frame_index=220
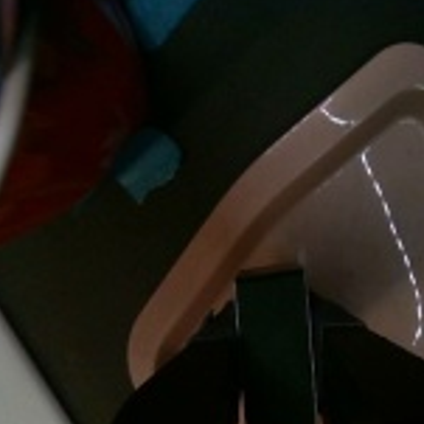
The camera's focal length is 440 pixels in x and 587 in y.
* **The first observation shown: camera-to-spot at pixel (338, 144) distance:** 15.8 centimeters.
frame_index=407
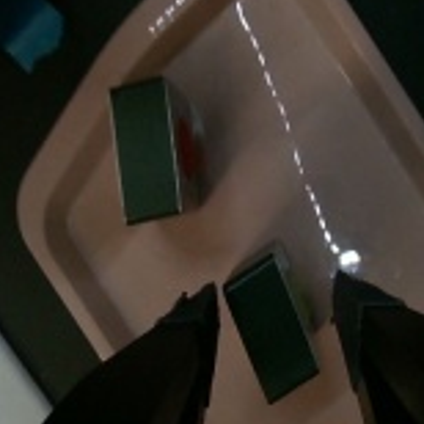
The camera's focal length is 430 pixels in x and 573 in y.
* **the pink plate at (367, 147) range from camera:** 20.9 centimeters.
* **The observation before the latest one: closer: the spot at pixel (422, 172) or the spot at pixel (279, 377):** The spot at pixel (279, 377).
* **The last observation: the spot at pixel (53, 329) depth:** 23.6 centimeters.
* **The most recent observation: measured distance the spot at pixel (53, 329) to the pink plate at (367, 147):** 17.8 centimeters.
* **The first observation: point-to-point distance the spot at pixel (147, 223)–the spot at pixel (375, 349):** 10.7 centimeters.
